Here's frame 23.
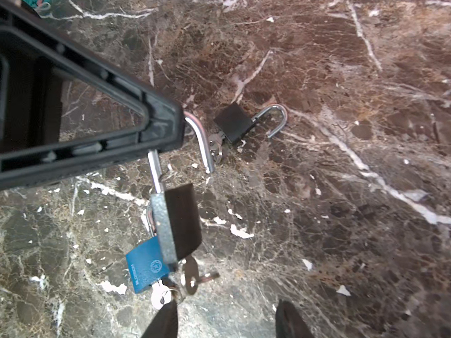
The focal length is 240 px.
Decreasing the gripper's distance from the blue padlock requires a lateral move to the left.
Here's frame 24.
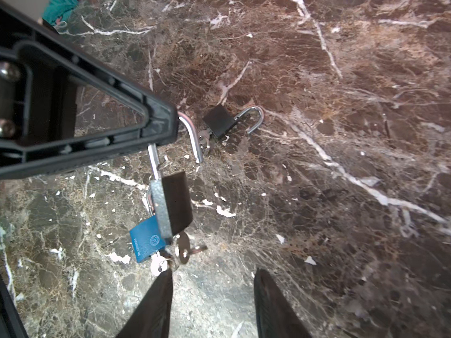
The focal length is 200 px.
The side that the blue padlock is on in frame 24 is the left.
